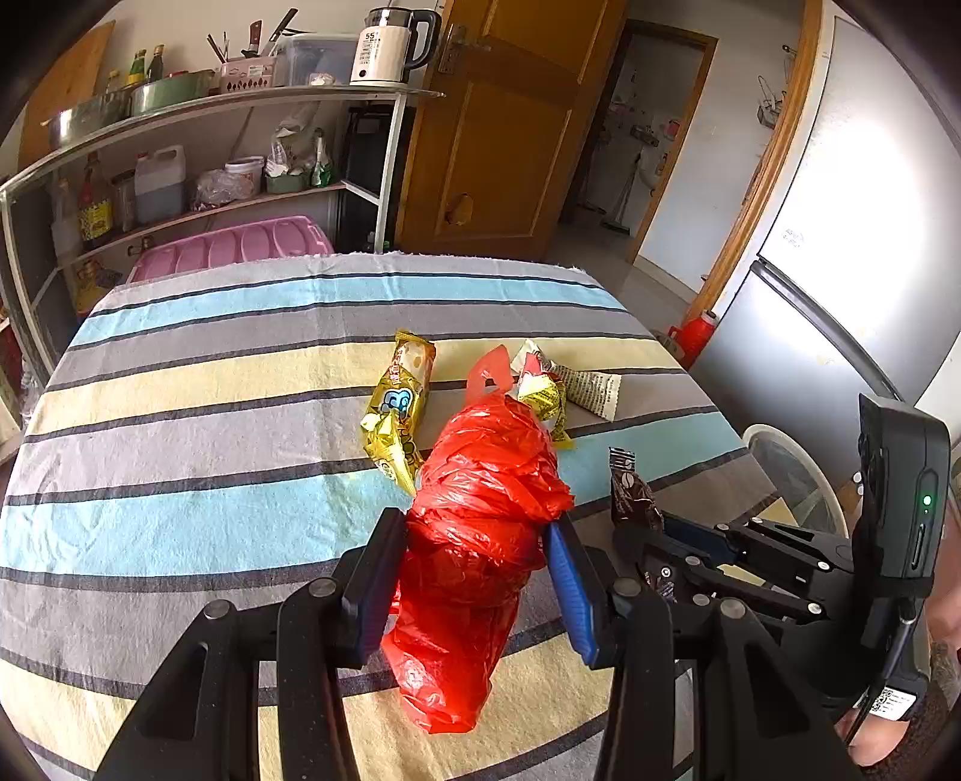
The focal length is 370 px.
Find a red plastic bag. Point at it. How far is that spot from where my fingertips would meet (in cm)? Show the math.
Where the fingertips would meet: pixel (476, 516), depth ≈ 13.1 cm
Red plastic bag: pixel (492, 486), depth ≈ 10.2 cm
Ahead = object depth − fingertip depth = 10.2 − 13.1 = -2.9 cm
Right of the fingertips ≈ 0.5 cm
Down from the fingertips ≈ -1.6 cm
Straight-line distance = √(ahead² + right² + down²) = √((-2.9)² + 0.5² + (-1.6)²) = 3.3 cm
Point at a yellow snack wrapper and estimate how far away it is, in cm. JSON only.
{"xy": [398, 456], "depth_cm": 14.4}
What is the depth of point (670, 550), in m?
0.14
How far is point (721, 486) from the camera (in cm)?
22.6
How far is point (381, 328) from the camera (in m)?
0.26
